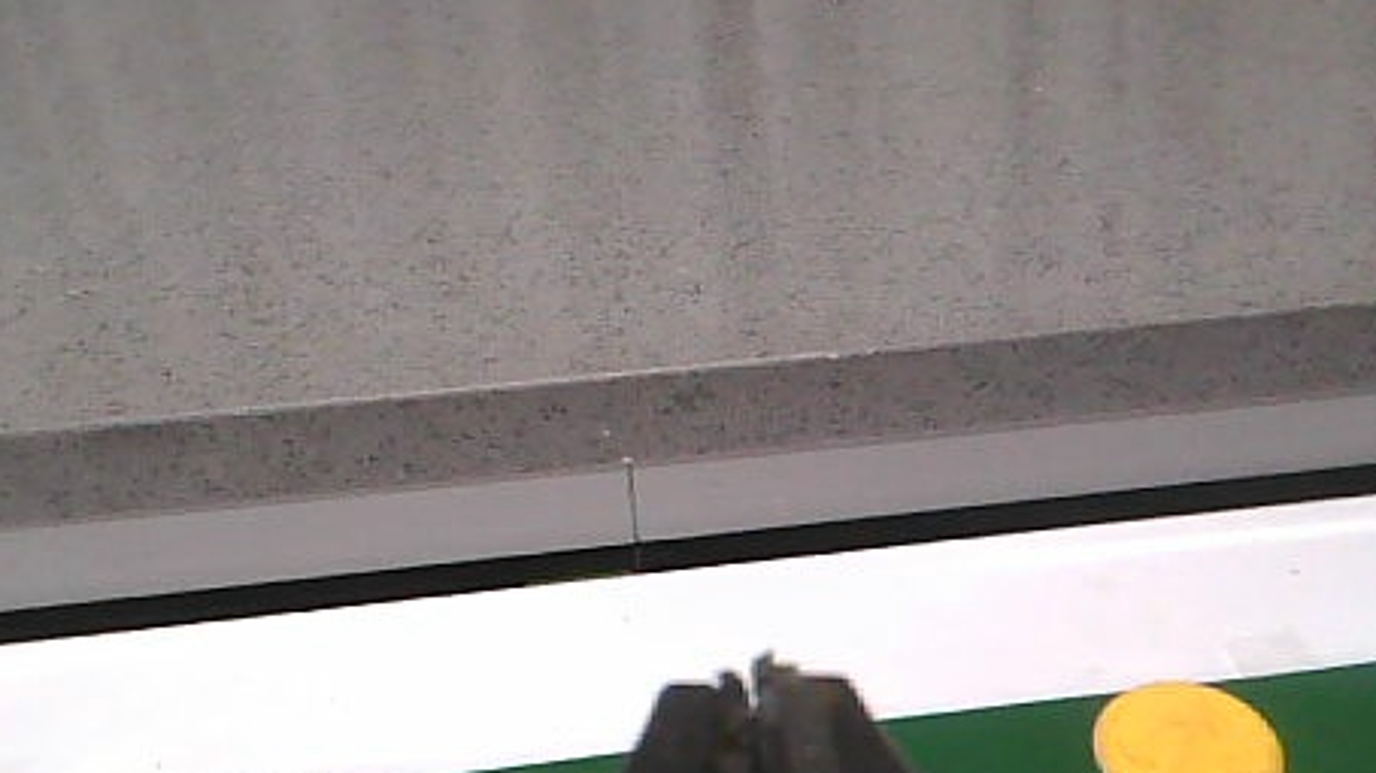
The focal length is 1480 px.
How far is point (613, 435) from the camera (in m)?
0.56
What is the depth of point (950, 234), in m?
0.63
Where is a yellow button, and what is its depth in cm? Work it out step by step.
Pixel: (1189, 753)
Endpoints: (1095, 753), (1283, 753)
Size in the image = 1283 − 1095 = 188 px
Actual size ≈ 3.8 cm
Depth = focal length × actual size / size in the image = 1480 × 3.8 / 188 = 29.9 cm
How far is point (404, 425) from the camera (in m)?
0.55
